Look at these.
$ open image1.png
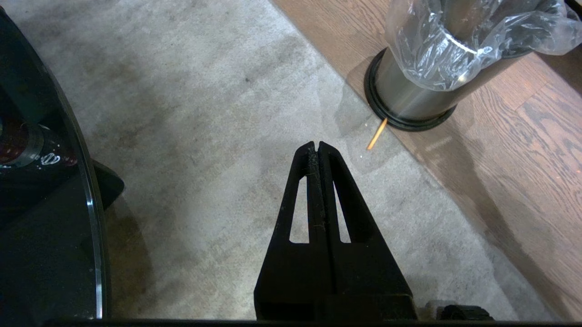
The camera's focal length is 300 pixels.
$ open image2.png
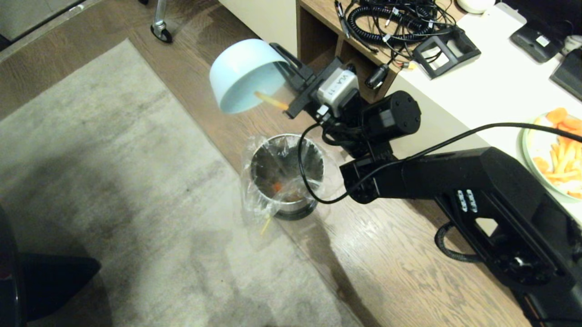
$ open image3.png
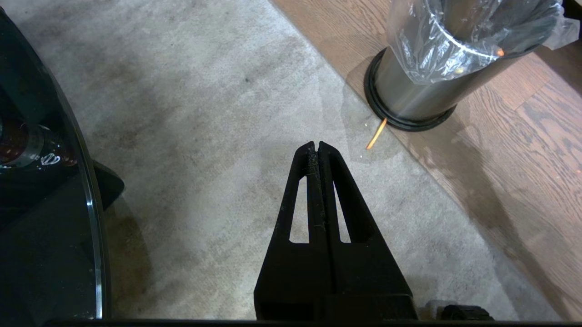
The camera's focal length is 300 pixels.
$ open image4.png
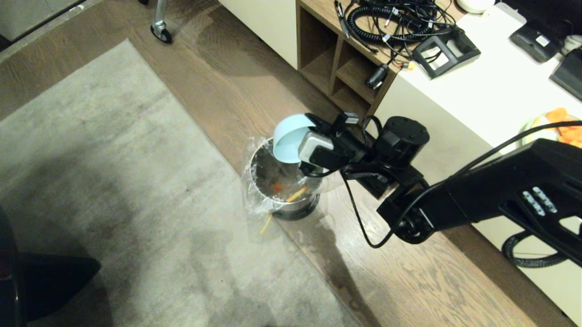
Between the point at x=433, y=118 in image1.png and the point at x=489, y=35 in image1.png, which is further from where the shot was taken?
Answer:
point at x=433, y=118 in image1.png
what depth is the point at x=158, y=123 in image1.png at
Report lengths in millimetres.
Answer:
734
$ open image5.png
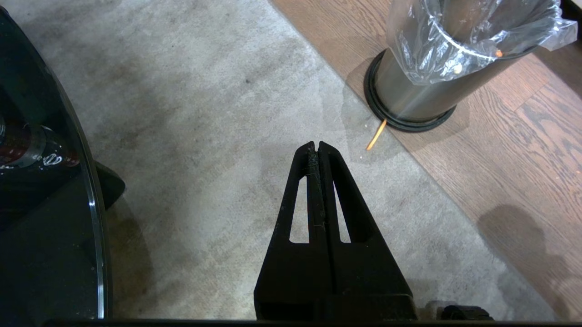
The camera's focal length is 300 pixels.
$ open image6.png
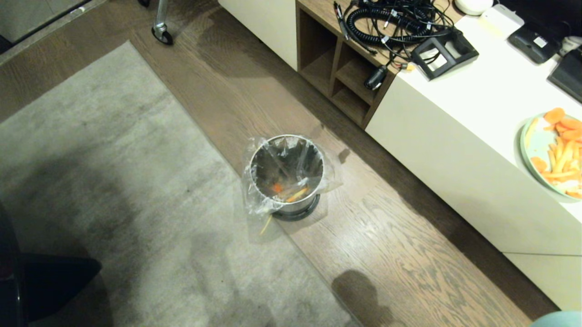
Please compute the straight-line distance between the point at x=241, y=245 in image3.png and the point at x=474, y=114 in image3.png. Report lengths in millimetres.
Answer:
664
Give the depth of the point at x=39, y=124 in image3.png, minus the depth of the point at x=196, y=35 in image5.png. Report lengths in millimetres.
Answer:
-514
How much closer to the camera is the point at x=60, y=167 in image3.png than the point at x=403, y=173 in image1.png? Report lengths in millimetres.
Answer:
448
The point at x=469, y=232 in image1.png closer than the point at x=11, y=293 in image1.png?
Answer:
No.
